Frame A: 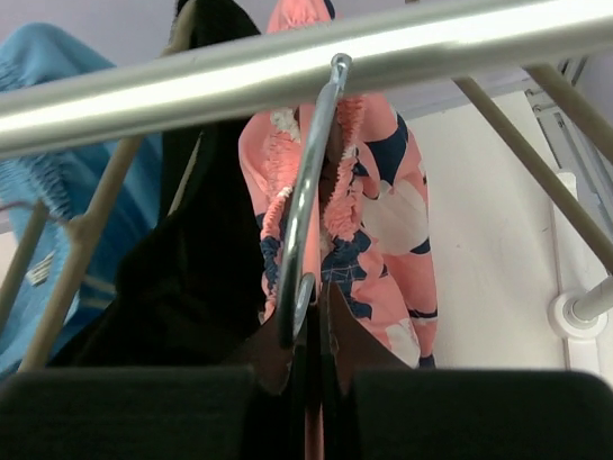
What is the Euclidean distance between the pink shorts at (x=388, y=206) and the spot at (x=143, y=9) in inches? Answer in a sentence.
That's roughly 15.5 inches.
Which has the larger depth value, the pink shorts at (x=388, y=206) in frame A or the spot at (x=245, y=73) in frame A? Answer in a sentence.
I'd go with the pink shorts at (x=388, y=206) in frame A.
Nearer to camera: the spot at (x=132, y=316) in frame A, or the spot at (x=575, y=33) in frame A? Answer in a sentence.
It's the spot at (x=575, y=33) in frame A.
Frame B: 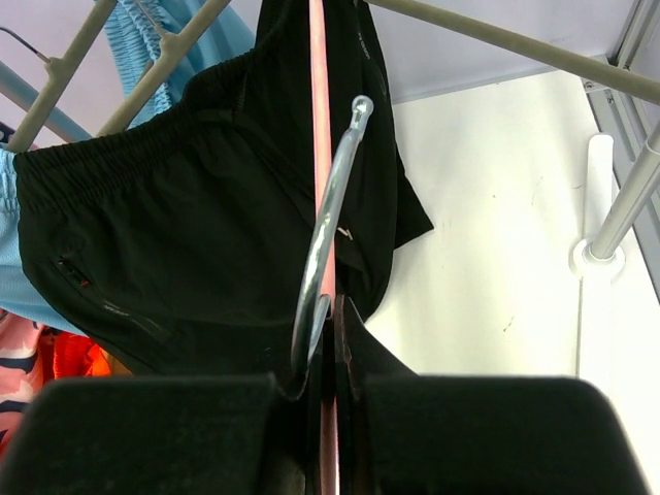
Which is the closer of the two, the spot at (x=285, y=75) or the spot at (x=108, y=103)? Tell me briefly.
Going with the spot at (x=285, y=75).
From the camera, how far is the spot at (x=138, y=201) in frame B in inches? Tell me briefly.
10.9 inches.
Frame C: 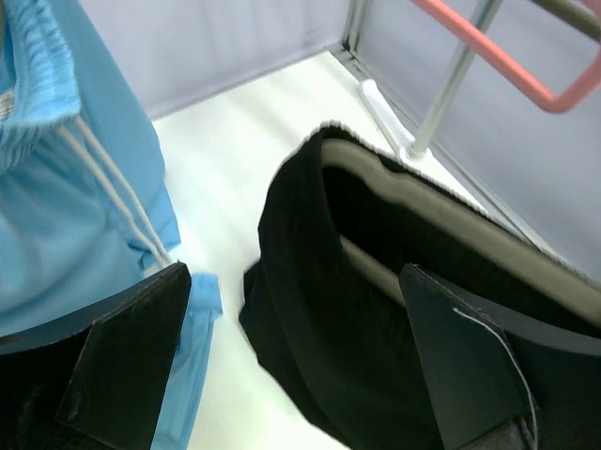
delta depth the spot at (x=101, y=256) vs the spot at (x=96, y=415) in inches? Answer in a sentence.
Depth difference is 8.8 inches.
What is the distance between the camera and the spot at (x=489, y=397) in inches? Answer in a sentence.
The depth is 3.3 inches.
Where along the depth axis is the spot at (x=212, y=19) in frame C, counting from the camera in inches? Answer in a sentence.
It's 22.6 inches away.
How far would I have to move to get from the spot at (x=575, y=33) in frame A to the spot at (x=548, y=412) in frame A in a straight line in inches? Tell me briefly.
4.2 inches or so.
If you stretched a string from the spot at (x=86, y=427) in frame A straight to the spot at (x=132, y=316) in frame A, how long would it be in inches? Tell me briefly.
Looks like 8.9 inches.
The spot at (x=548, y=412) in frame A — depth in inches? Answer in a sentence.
The spot at (x=548, y=412) in frame A sits about 1.2 inches away.
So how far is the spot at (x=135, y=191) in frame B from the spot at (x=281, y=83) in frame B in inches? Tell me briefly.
About 5.3 inches.
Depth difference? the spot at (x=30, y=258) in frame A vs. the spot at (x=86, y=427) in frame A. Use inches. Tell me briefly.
Around 10.6 inches deeper.
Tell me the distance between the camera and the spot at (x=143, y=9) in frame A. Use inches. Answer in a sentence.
It's roughly 18.2 inches from the lens.
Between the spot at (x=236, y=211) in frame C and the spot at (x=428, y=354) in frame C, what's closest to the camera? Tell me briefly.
The spot at (x=428, y=354) in frame C, it seems.
